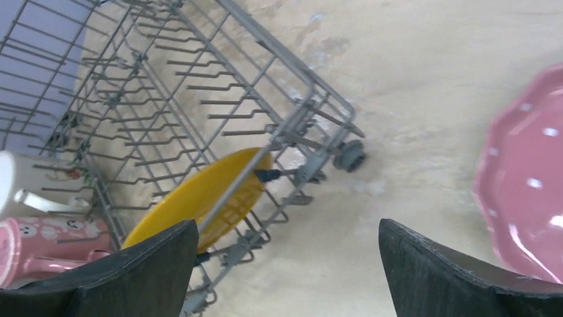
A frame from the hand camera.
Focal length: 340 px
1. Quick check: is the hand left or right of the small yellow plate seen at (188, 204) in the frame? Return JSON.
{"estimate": "right"}
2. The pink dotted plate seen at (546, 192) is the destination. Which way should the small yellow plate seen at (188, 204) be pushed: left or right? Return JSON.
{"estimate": "right"}
